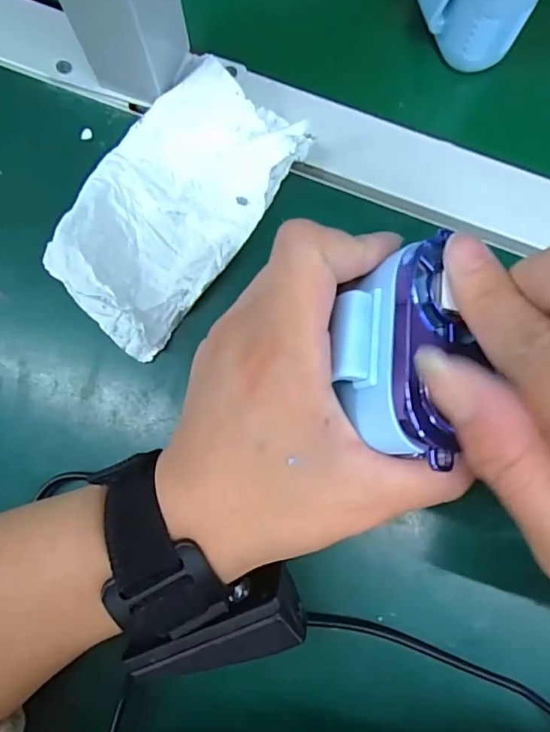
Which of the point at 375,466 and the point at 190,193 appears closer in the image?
the point at 375,466

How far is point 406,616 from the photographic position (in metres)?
0.238

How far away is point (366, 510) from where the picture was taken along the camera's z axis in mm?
158

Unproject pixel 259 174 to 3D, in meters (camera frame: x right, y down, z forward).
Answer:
(-0.008, -0.097, 0.256)

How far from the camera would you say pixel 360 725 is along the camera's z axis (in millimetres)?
233

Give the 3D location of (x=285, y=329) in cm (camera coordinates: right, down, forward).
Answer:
(0.3, -1.1, 14.7)

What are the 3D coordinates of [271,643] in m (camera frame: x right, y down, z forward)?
(-0.001, 0.112, 0.206)

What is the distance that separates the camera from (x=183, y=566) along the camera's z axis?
0.165 m

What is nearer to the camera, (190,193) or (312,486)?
(312,486)

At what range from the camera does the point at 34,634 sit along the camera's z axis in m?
0.164

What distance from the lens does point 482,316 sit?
0.143 meters

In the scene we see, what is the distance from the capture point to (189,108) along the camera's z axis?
0.257m

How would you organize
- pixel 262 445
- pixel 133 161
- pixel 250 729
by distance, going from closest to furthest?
pixel 262 445 → pixel 250 729 → pixel 133 161

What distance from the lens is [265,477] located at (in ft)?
0.501

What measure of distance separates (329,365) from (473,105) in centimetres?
45.4

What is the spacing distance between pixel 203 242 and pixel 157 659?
0.185m

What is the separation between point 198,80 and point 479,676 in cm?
31.4

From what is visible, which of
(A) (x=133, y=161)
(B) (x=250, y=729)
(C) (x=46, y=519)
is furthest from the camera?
(A) (x=133, y=161)

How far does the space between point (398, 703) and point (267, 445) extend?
0.167 m

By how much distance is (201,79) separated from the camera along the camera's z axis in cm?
25.1

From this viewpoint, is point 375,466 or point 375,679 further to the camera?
point 375,679

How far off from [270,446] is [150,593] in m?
0.064

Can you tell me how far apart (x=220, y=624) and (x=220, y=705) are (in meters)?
0.067
